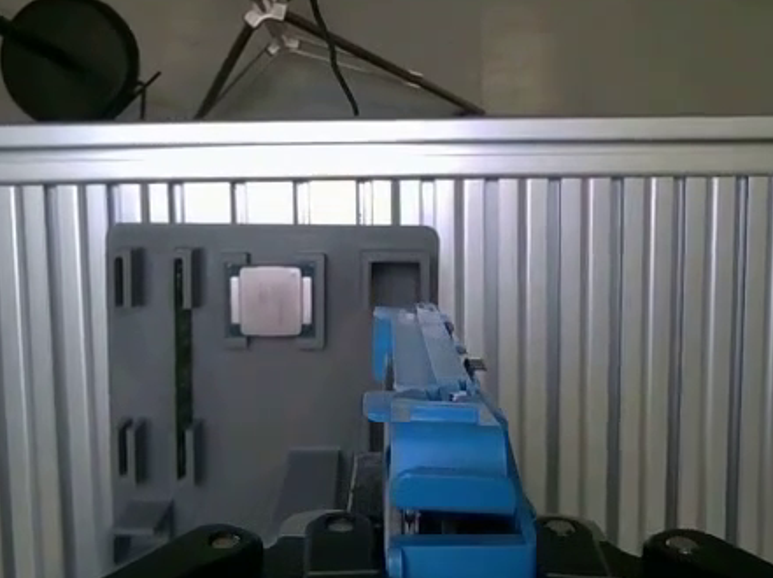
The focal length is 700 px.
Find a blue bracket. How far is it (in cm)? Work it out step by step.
Position in the image: (460, 521)
Opposite edges: (386, 493), (518, 475)
Span in the image = sqrt((518 - 386)**2 + (493 - 475)**2) = 133 px
True span ~ 2.2 cm
Depth = focal length * true span / span in the image = 700 * 2.2 / 133 = 11.6 cm
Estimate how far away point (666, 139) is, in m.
0.444
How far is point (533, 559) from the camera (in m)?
0.104
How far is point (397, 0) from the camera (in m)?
1.221
